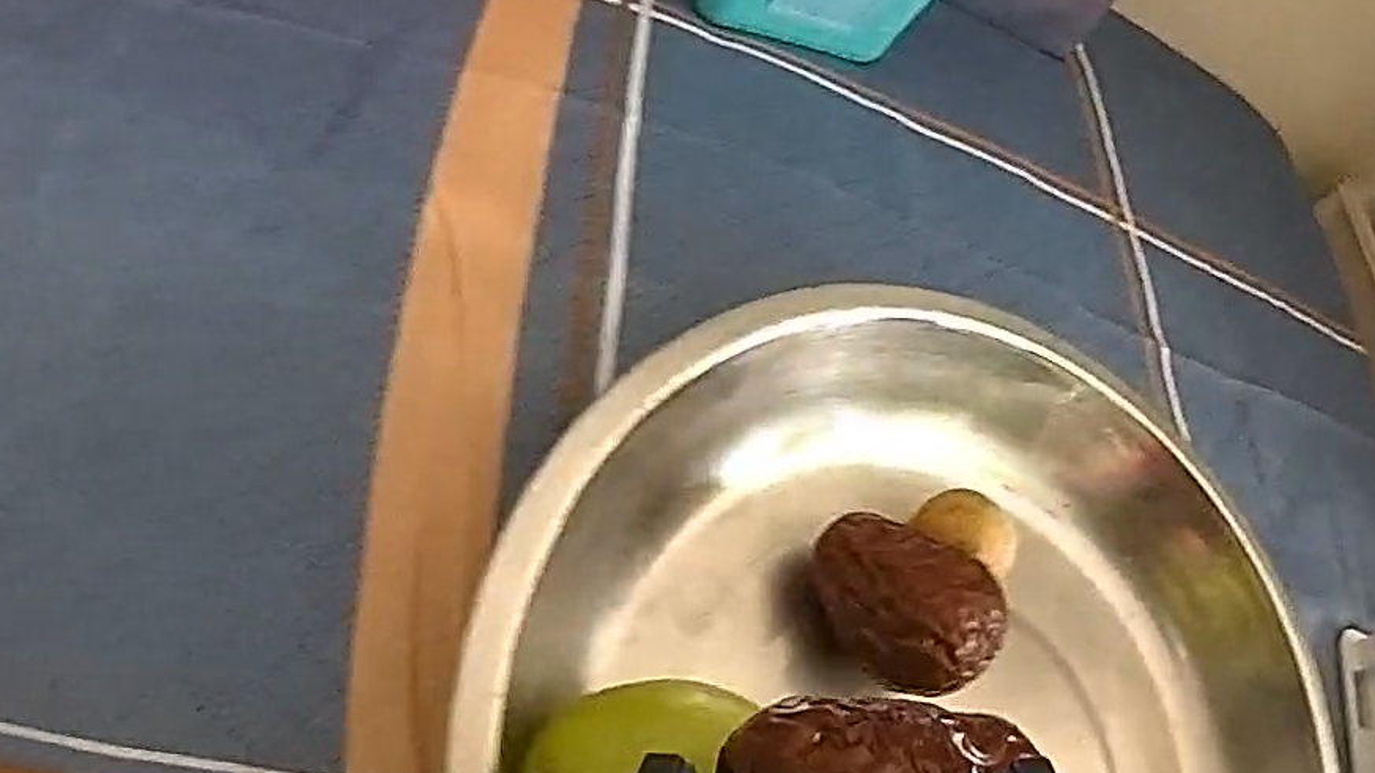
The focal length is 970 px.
Input: A crop window starts centred on the image; to bring it closer to the wrinkled brown date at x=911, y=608, should it slide left or right?
Output: Right
Input: Assuming x increases rightward, does the wrinkled brown date have a smaller x-coordinate than the image's centre pixel?
Output: No
